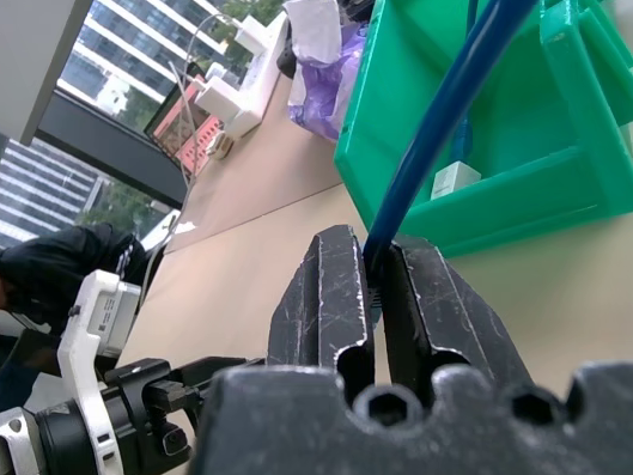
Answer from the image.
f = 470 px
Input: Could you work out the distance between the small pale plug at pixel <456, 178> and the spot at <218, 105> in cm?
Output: 46.5 cm
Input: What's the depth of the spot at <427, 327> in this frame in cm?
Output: 6.7 cm
